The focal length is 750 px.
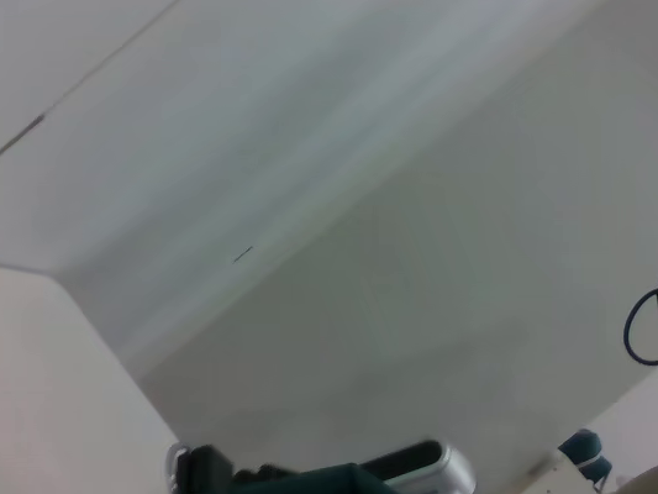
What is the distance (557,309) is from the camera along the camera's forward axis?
64.30 inches

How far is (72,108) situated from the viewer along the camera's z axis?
0.551 metres

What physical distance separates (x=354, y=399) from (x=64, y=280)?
92.5 cm

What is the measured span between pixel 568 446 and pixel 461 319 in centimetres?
36.2

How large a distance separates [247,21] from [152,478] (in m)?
0.393

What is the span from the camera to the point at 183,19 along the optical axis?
1.829ft

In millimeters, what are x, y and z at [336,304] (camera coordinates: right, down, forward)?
(16, 125, 1627)

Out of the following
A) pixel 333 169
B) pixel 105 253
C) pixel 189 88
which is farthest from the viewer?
pixel 333 169

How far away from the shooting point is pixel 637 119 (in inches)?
64.32

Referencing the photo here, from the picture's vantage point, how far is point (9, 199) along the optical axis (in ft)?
1.955

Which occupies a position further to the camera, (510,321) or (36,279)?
(510,321)

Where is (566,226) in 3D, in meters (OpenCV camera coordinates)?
(0.508, -0.043, 1.635)

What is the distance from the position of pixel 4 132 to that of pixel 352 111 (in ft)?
1.923

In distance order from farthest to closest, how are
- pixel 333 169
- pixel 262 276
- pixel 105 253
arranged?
1. pixel 262 276
2. pixel 333 169
3. pixel 105 253

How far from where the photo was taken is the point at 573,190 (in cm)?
163.5

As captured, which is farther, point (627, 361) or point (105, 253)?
point (627, 361)

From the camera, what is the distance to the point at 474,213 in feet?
5.368

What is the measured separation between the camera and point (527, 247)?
5.366ft

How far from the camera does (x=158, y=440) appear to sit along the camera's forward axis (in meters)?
0.704

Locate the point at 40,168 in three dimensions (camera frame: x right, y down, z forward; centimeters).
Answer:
(-22.6, -6.1, 58.9)

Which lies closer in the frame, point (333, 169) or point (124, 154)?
point (124, 154)

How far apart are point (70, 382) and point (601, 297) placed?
128.0 cm

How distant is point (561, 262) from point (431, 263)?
0.276 metres
